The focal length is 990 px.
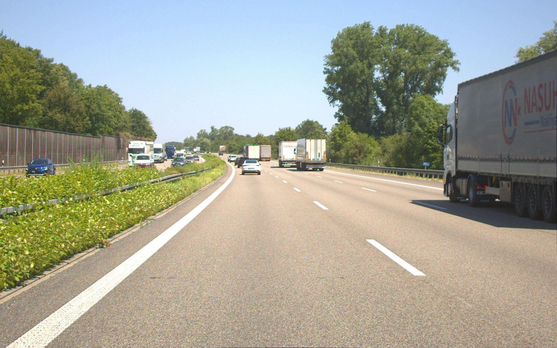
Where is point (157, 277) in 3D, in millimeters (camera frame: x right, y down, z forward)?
(-1555, 1382, 12949)

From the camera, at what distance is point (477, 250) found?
17174mm

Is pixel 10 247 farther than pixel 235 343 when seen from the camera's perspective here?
Yes

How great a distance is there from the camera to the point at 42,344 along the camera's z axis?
27.0 ft

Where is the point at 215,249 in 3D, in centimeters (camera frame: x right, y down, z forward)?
(-105, 135, 1711)

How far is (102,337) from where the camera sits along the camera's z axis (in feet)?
28.1

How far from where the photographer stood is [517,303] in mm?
10583

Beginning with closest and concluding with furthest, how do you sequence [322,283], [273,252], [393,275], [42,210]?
1. [322,283]
2. [393,275]
3. [273,252]
4. [42,210]

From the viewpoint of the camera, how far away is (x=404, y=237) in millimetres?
19634

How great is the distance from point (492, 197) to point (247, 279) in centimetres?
1928

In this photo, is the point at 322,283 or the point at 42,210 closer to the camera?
the point at 322,283

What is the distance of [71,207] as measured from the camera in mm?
18485

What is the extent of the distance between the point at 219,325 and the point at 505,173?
20.9 m

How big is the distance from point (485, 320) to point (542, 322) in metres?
0.53

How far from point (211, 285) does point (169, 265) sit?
237 centimetres

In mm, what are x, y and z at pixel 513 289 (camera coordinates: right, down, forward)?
(2826, 1416, 11873)

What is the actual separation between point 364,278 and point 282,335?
4.34 metres

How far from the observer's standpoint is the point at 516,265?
47.7 ft

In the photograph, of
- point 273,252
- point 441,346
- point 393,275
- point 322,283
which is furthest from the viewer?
point 273,252

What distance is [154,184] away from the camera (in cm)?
3603

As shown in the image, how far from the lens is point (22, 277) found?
39.0ft

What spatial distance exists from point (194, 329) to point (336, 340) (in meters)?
1.30

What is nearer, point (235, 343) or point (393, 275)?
point (235, 343)
